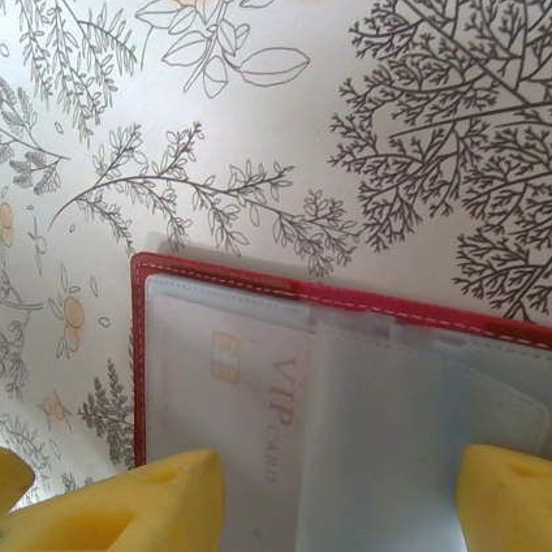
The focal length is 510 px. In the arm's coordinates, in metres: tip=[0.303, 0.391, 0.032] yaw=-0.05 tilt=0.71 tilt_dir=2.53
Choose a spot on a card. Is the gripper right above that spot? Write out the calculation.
Card: at (228, 393)
Spot straight below the gripper: (374, 451)
Offset right in the image ≈ -0.041 m
Offset up in the image ≈ 0.005 m
Image right, in the arm's axes = (cos(yaw), sin(yaw)) = (cos(-0.05), sin(-0.05)) = (0.999, -0.050)
Image up, in the arm's axes = (-sin(yaw), cos(yaw)) = (0.050, 0.999)
Move = offset right · image right + offset up · image up = -0.041 · (0.999, -0.050) + 0.005 · (0.050, 0.999) = (-0.041, 0.007) m
Target = tip + move = (0.303, 0.391) + (-0.041, 0.007) = (0.262, 0.398) m
Distance to move = √((-0.041)² + 0.007²) = 0.042 m
Lined up (within 0.02 m)? 0.042 ≥ 0.02, so no
